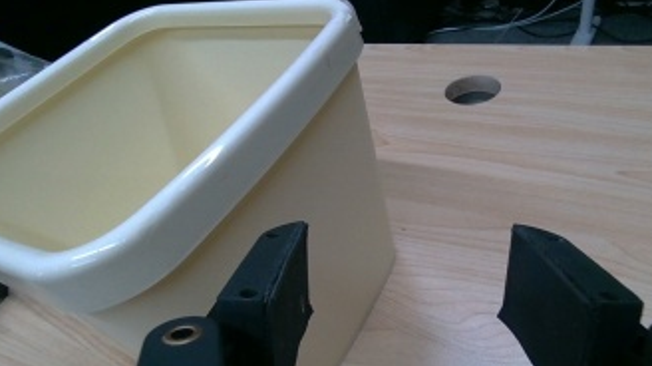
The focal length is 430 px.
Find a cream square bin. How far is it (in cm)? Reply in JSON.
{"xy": [183, 142], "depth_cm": 27.6}
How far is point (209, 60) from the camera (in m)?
0.246
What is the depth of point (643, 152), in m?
0.292
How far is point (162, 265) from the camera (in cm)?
11.7
